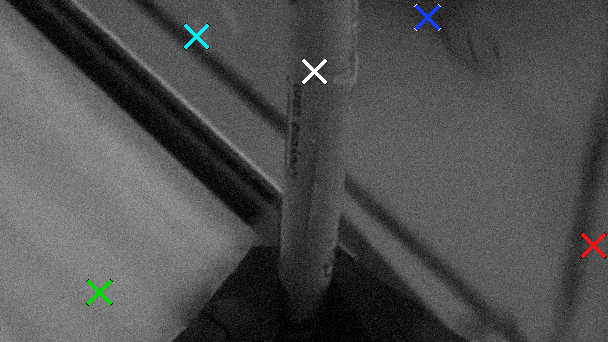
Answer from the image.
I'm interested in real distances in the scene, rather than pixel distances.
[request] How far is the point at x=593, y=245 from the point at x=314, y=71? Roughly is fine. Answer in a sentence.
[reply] The vector from the point at x=593, y=245 to the point at x=314, y=71 has a length of 241 cm.
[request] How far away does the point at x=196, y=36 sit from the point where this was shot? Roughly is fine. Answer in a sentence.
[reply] The point at x=196, y=36 is at a depth of 175 cm.
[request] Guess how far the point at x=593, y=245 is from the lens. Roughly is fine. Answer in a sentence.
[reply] The photo places the point at x=593, y=245 at a depth of 219 cm.
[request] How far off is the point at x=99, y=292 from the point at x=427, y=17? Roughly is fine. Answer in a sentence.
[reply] The vector from the point at x=427, y=17 to the point at x=99, y=292 has a length of 255 cm.
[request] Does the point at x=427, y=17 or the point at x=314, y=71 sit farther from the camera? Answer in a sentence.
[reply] Of the two, the point at x=427, y=17 and the point at x=314, y=71, the farther is the point at x=427, y=17.
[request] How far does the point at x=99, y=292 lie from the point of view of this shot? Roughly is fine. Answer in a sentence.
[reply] Seen from the camera, the point at x=99, y=292 lies at a depth of 26 cm.
